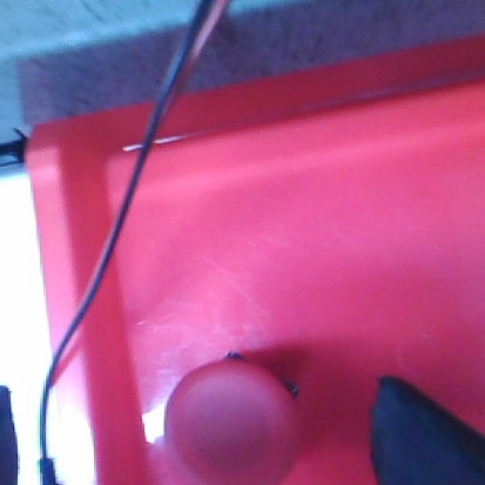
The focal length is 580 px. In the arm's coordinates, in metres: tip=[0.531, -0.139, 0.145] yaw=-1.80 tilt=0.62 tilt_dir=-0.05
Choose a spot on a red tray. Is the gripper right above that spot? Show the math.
Red tray: at (328, 240)
Spot straight below the gripper: (225, 424)
Gap right in the image ≈ 0.038 m
Gap up in the image ≈ 0.070 m
Image right, in the arm's axes = (cos(yaw), sin(yaw)) = (cos(-1.80), sin(-1.80)) = (-0.227, -0.974)
Image up, in the arm's axes = (-sin(yaw), cos(yaw)) = (0.974, -0.227)
Move = gap right × image right + gap up × image up = 0.038 × (-0.227, -0.974) + 0.070 × (0.974, -0.227) = (0.060, -0.053) m
Target = tip + move = (0.531, -0.139) + (0.060, -0.053) = (0.591, -0.192) m
Length of the move = √(0.060² + (-0.053)²) = 0.080 m
Lined up (within 0.02 m)? 0.080 ≥ 0.02, so no
